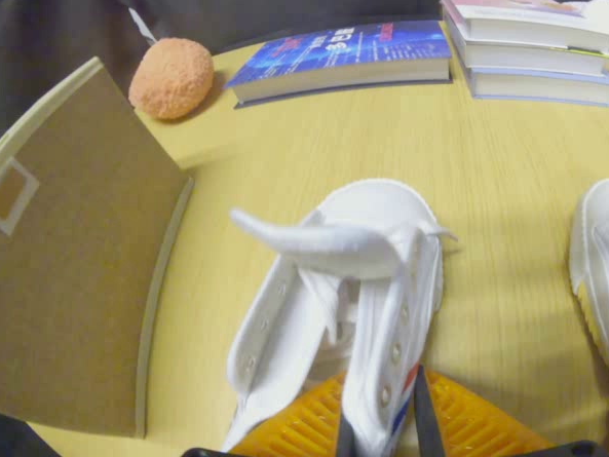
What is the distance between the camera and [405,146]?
0.261 m

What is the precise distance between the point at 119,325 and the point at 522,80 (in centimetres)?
43.4

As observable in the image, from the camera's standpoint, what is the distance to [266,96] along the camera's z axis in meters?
0.385

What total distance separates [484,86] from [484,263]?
0.224 metres

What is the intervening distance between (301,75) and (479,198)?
0.260m

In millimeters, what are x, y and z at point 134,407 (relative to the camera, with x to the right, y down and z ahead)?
(-139, 143, 194)

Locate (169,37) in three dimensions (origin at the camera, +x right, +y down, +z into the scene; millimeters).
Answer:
(-392, -559, 693)

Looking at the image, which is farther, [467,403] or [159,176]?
[159,176]

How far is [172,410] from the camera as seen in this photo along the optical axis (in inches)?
7.18

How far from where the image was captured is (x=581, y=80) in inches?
8.86

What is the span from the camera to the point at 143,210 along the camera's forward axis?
271 mm

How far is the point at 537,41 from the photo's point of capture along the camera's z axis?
0.222 meters

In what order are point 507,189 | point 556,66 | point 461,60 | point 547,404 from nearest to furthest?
1. point 547,404
2. point 507,189
3. point 556,66
4. point 461,60

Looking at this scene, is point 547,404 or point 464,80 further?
point 464,80

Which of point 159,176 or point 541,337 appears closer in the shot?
point 541,337

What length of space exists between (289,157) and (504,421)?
273mm

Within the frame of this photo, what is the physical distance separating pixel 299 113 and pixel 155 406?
0.332 meters

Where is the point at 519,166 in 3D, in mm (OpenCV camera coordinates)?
(158, -57, 213)

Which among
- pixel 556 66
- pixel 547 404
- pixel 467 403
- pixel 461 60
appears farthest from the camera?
pixel 461 60

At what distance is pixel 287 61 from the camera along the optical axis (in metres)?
0.381

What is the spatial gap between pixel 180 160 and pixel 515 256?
34.9 cm

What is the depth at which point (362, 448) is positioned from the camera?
0.298ft

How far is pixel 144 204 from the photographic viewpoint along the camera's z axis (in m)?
0.272
